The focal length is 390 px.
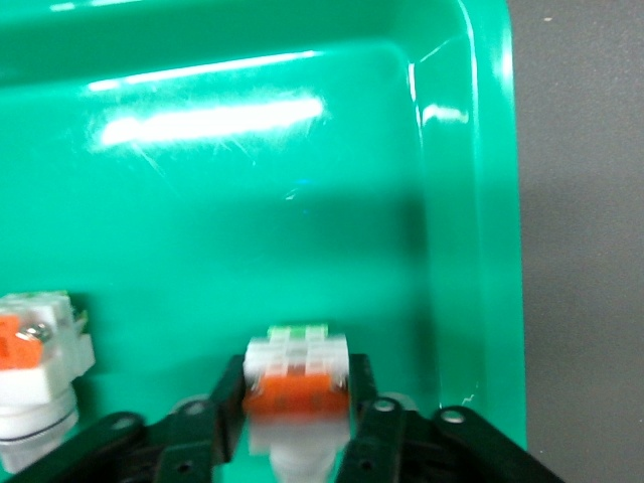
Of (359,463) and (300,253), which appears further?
(300,253)

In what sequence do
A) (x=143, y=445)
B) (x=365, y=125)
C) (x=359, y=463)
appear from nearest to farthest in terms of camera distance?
(x=359, y=463) → (x=143, y=445) → (x=365, y=125)

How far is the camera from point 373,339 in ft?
0.558

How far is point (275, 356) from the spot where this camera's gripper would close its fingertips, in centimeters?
4.2

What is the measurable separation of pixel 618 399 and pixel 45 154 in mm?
271

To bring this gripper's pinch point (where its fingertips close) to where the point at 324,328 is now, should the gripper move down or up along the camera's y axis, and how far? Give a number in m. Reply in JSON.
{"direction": "up", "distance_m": 0.030}

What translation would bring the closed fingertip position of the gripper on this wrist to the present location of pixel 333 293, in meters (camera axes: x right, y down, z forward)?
(0.014, -0.042, 0.001)

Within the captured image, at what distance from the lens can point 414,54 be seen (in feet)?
0.460

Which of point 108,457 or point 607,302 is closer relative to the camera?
point 108,457

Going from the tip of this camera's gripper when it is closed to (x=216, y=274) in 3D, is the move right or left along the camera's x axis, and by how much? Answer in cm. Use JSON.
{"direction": "left", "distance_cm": 3.5}

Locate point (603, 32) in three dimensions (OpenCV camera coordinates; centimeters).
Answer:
(10.6, -8.1, 14.8)

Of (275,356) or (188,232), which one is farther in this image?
(188,232)

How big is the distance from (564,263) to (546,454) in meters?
0.095

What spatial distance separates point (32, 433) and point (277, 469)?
0.096 meters

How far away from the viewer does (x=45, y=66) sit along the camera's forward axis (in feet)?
0.456

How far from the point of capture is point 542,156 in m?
0.157

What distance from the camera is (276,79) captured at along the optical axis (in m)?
0.148

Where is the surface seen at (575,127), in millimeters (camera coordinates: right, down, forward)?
(100, -48, 155)

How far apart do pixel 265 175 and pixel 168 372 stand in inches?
3.84

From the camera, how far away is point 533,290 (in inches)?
6.65

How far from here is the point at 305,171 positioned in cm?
15.5

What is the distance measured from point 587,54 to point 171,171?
16.8 centimetres

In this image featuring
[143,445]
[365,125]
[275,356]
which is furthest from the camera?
[365,125]

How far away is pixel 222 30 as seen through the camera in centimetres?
13.3

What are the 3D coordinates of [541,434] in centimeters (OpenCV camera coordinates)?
(10.3, 9.0, 18.4)

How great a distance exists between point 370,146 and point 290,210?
0.134 ft

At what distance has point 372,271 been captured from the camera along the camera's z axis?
16.4 cm
